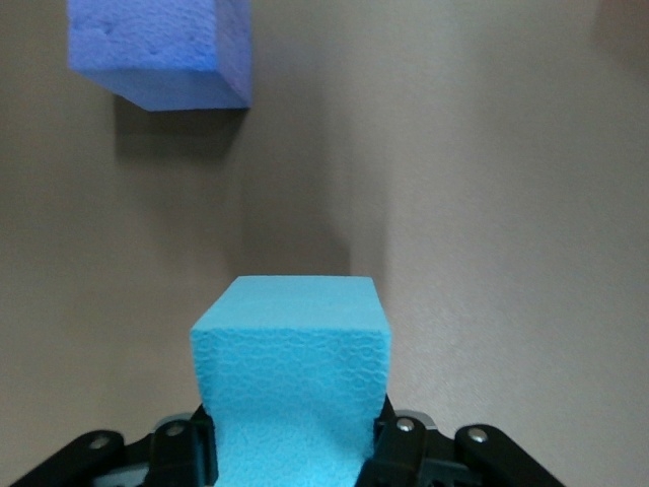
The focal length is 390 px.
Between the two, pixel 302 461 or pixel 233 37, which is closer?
pixel 302 461

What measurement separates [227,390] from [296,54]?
0.568 feet

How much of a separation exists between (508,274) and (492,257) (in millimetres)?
13

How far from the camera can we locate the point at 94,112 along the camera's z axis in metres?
0.217

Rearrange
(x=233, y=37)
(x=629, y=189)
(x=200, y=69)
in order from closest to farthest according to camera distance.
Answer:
(x=200, y=69) < (x=233, y=37) < (x=629, y=189)

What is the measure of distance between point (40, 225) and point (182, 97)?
0.120m

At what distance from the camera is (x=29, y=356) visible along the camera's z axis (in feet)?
0.765

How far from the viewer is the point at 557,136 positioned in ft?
0.659

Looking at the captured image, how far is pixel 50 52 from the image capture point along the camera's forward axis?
0.219 metres

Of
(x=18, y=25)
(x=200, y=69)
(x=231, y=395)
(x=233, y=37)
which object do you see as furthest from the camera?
(x=18, y=25)

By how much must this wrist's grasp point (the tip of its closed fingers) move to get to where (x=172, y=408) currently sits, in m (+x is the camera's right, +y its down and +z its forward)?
(-0.079, 0.036, 0.064)

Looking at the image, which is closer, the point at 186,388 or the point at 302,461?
the point at 302,461

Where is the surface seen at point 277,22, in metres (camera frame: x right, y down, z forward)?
(-0.026, -0.119, 0.209)

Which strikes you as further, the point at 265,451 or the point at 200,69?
the point at 200,69

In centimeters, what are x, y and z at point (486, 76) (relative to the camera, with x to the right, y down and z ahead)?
(8.3, -8.8, 20.3)

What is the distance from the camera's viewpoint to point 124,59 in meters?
0.154

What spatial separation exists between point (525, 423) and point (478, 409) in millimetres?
27

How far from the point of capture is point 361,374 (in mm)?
113

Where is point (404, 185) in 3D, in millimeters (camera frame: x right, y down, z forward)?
(41, -32, 209)

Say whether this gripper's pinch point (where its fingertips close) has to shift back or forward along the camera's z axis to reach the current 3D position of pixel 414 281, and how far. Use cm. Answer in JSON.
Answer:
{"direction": "forward", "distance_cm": 4.8}

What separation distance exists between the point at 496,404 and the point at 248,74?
22.0 cm

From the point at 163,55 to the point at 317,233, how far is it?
109mm

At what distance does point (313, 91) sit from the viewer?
209 mm

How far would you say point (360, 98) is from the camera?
0.682 feet

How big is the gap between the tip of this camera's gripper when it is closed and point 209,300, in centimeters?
8.6

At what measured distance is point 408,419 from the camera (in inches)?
4.64

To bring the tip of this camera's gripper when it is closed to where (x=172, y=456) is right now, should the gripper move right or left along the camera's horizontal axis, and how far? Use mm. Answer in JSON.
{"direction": "left", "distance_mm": 29}
